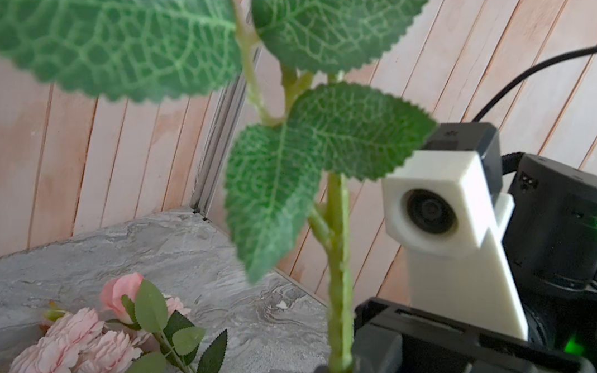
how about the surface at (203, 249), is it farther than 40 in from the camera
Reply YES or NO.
NO
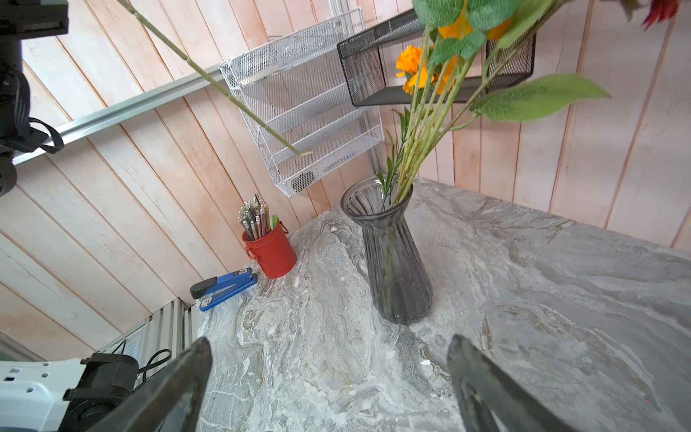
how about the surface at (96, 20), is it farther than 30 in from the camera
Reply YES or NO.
NO
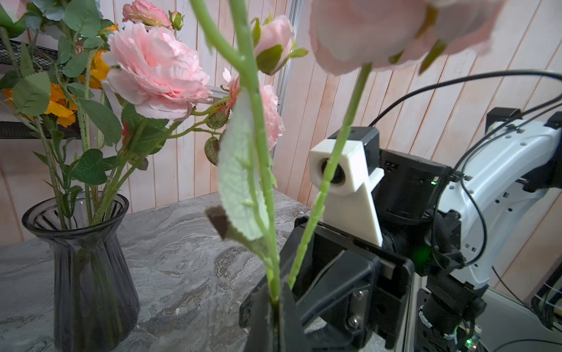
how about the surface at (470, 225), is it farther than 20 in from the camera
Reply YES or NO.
NO
